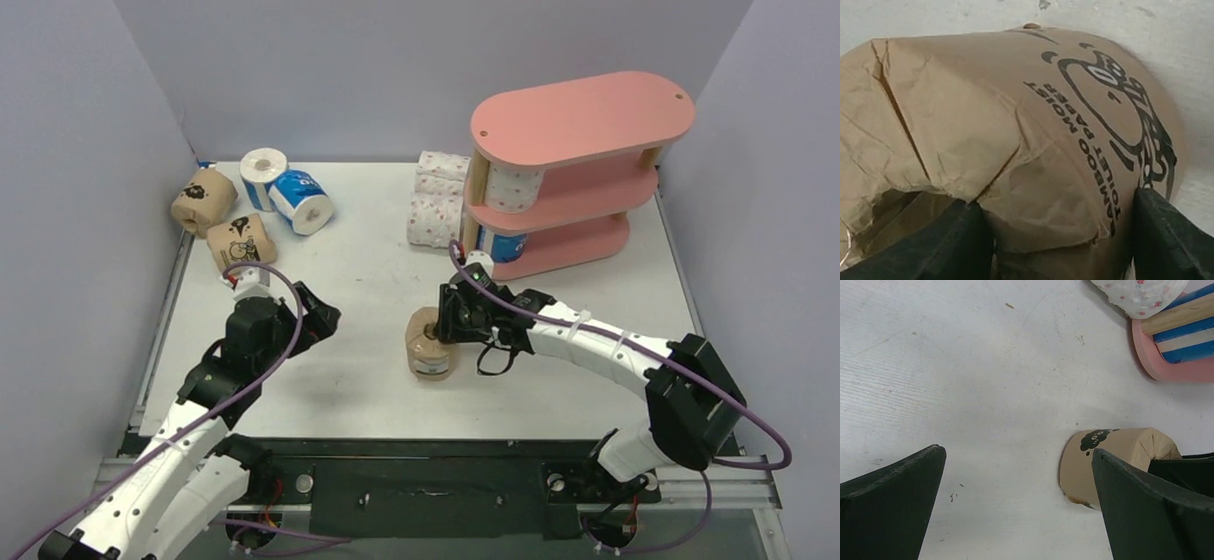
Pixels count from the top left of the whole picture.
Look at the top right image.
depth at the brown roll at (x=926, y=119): 12.3 cm
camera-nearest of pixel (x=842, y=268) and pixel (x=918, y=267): pixel (x=918, y=267)
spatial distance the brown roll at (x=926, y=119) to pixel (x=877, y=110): 1.3 cm
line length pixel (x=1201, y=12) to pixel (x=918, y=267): 15.5 cm
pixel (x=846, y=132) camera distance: 13.1 cm
